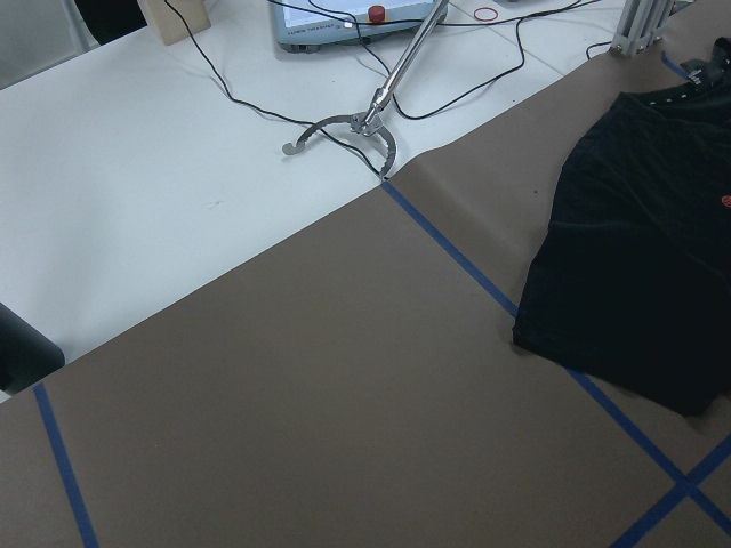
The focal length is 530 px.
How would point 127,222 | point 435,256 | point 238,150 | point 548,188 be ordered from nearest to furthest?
point 435,256, point 548,188, point 127,222, point 238,150

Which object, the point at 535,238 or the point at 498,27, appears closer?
the point at 535,238

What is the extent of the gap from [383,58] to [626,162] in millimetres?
466

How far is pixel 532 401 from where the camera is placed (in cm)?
45.1

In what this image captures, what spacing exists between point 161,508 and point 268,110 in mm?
610

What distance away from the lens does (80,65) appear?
94.5 centimetres

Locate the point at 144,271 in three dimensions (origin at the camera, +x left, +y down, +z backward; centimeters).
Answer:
(28.5, -0.8, -68.3)

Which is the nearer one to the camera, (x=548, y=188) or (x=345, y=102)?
(x=548, y=188)

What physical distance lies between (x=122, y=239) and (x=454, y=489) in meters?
0.542

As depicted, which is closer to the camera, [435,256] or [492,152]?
[435,256]

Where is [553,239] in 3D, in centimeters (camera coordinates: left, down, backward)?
(-18.7, -3.8, -53.2)

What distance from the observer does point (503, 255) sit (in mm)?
533

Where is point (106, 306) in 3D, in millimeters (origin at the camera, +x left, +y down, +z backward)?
(321, 36, -658)

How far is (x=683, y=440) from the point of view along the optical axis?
16.66 inches

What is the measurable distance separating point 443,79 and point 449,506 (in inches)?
26.08

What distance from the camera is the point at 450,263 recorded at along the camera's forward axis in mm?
532

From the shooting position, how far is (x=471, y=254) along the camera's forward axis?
1.760 ft

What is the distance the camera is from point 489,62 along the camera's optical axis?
86.3 centimetres

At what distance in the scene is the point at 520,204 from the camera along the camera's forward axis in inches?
22.34

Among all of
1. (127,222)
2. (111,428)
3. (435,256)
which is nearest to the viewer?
(111,428)

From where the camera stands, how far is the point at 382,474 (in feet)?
1.406

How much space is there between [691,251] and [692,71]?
0.912ft

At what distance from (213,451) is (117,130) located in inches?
23.82
